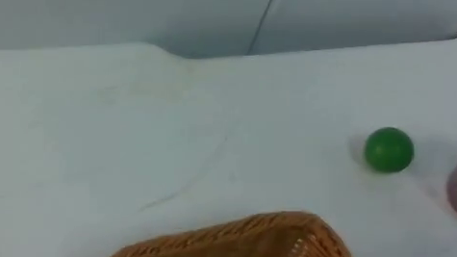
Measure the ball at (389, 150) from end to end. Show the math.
True size ≈ 4.5 cm
Edge pixels: (389, 127), (389, 172)
Size in the image = 172 - 127 = 45 px
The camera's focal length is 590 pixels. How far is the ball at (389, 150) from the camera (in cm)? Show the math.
Distance = focal length * true size / size in the image = 590 * 4.5 / 45 = 59.0 cm
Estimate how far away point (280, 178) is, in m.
0.581
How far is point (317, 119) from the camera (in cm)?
63.4
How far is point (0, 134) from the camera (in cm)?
56.0
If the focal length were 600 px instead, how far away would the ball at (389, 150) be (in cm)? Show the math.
Distance = focal length * true size / size in the image = 600 * 4.5 / 45 = 60.0 cm
